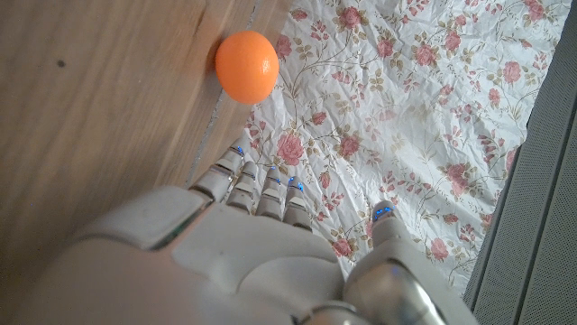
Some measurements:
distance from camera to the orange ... 218 mm
